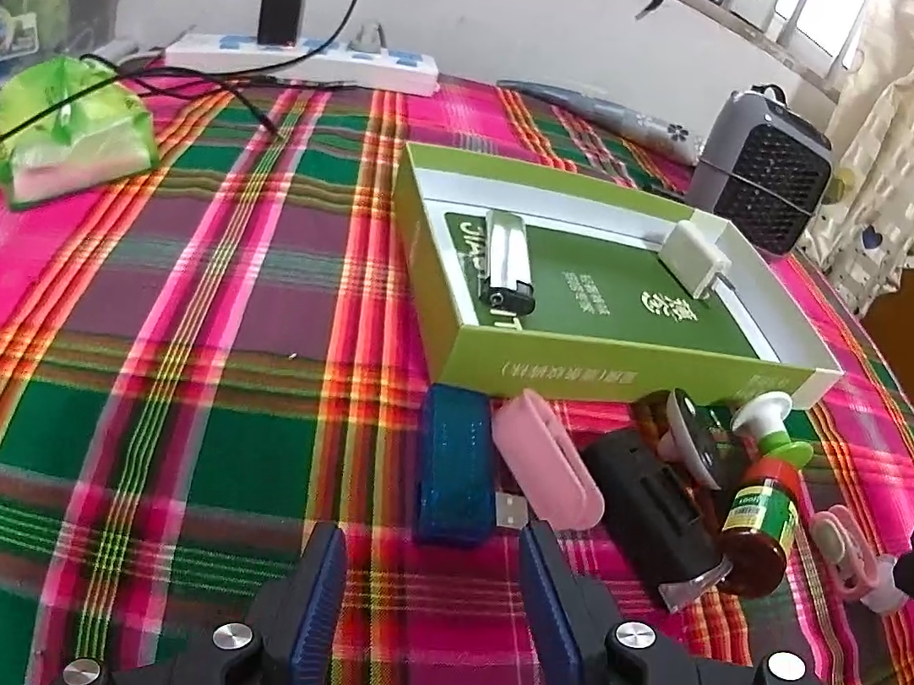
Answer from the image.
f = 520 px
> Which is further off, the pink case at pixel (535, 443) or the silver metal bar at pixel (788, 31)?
silver metal bar
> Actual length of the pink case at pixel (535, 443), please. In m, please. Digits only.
0.048
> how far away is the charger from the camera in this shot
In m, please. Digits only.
0.347
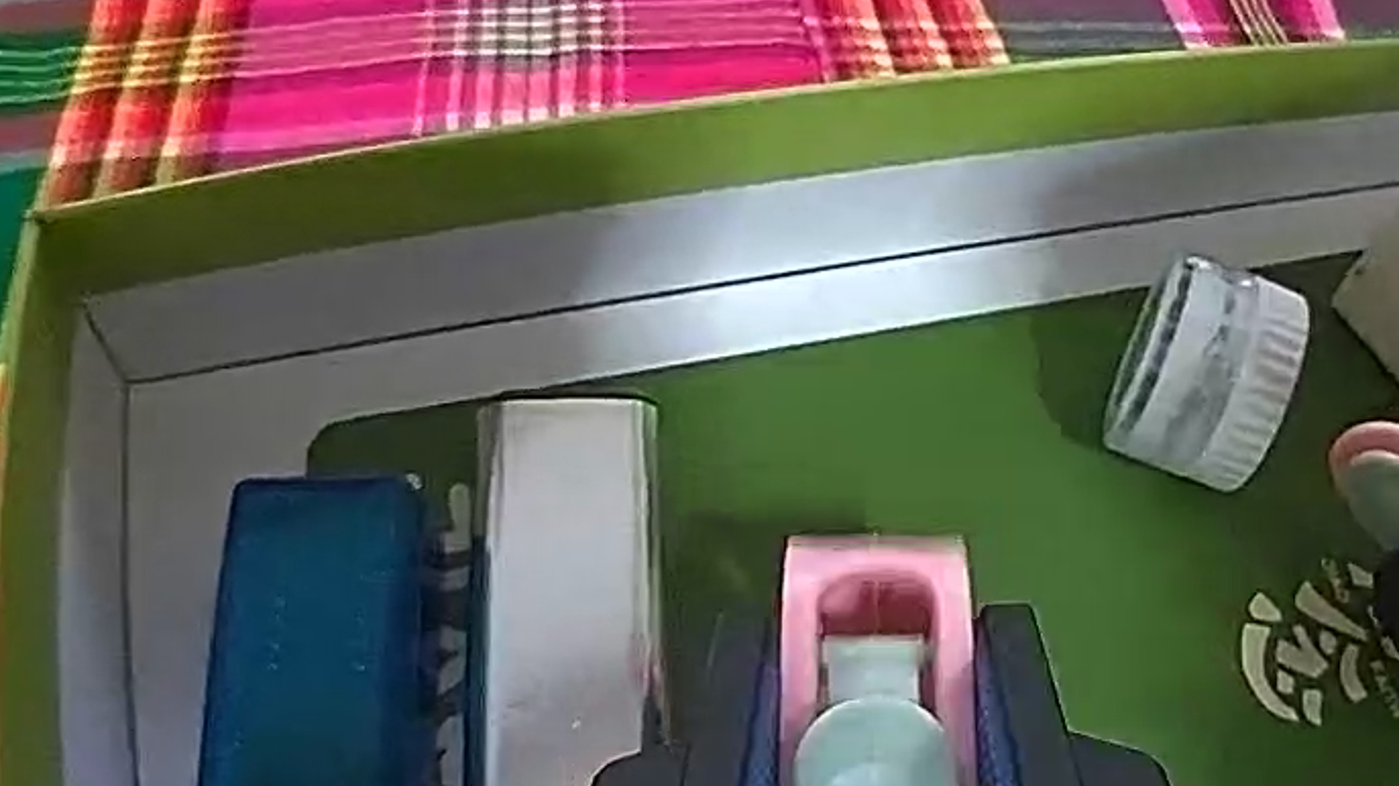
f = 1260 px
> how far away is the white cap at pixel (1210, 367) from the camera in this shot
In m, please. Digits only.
0.144
